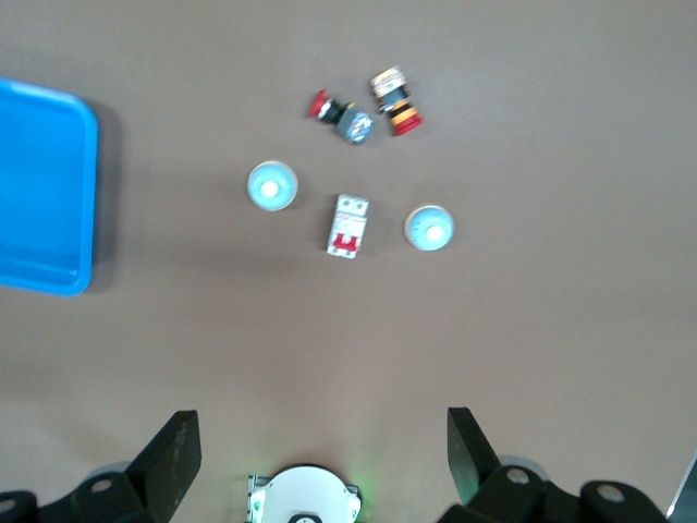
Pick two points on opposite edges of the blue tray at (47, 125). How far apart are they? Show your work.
True span ≈ 26.3 cm
Opposite edges: (49, 89), (49, 292)
Apparent span = 292 − 89 = 203 px
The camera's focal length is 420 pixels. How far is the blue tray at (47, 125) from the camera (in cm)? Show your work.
Distance from the camera = focal length × true span / apparent span = 420 × 26.3 / 203 = 54.4 cm
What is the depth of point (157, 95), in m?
0.530
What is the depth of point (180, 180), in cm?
56.3
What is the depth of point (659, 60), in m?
0.538
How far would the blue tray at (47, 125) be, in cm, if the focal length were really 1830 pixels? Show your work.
Distance from the camera = focal length × true span / apparent span = 1830 × 26.3 / 203 = 237.1 cm
